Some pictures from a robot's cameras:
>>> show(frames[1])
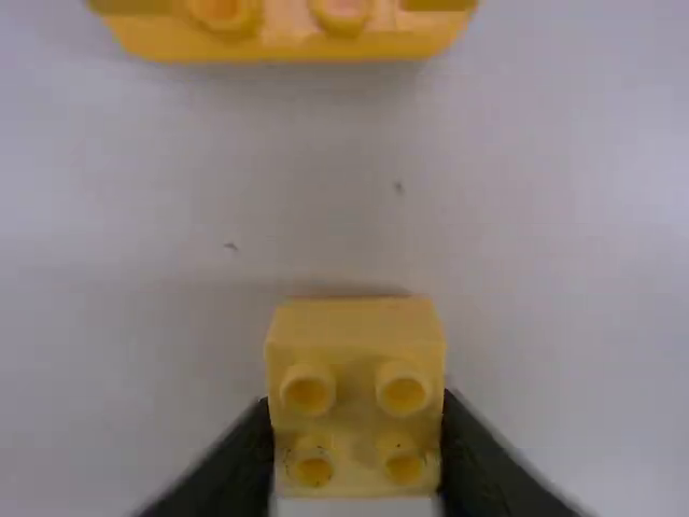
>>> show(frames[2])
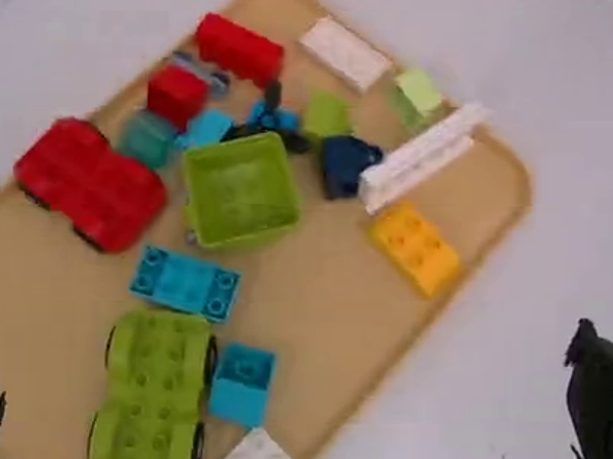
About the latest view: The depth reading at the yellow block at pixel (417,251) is 0.37 metres.
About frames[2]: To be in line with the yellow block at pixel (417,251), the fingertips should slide 0.09 metres to the right.
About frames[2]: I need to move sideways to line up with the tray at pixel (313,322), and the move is 0.02 metres to the right.
